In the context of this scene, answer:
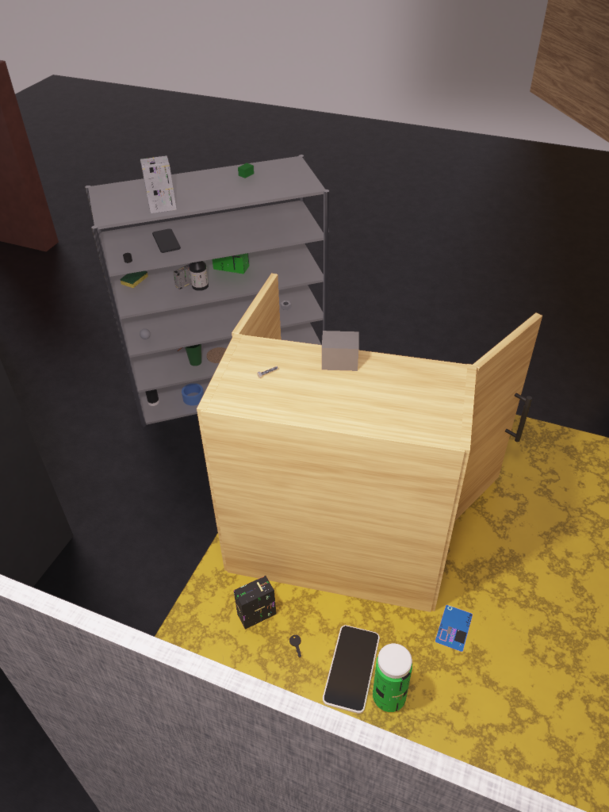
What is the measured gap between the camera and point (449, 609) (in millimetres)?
1366

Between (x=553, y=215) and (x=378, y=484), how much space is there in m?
3.655

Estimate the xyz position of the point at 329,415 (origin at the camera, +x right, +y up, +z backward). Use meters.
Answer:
(0.040, -0.015, -1.104)

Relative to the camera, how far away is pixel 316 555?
1.320 meters

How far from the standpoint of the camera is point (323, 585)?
54.62 inches

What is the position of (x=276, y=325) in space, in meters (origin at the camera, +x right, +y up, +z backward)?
(-0.060, 0.172, -1.470)

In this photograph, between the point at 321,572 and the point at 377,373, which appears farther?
the point at 321,572

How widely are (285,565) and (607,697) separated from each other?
63.3 cm

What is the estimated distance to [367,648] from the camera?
4.271ft

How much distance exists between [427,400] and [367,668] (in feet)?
1.718

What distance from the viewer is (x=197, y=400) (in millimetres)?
3026

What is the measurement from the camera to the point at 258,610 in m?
1.320

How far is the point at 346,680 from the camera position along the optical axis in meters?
1.257

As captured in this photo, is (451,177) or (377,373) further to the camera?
(451,177)

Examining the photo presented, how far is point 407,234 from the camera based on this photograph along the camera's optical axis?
161.62 inches

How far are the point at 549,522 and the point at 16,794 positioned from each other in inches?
64.06

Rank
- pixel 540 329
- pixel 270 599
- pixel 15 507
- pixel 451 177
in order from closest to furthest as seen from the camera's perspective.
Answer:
pixel 270 599 → pixel 15 507 → pixel 540 329 → pixel 451 177
